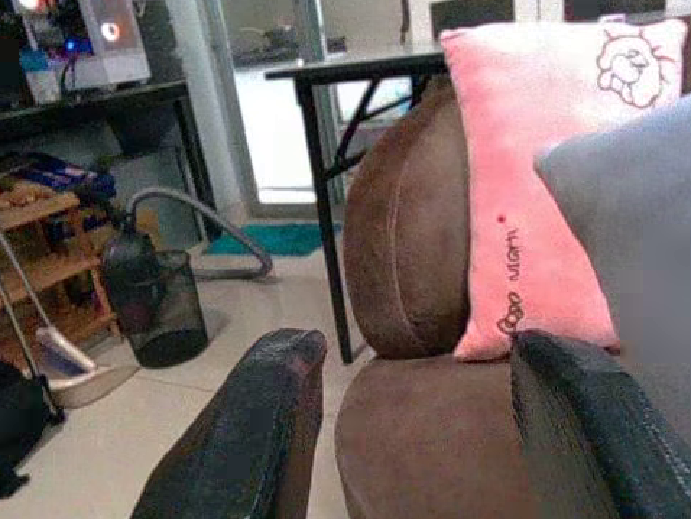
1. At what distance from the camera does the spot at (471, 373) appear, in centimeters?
Somewhere near 66.3 centimeters.
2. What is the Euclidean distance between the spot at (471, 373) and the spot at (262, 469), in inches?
Roughly 24.8 inches in a straight line.
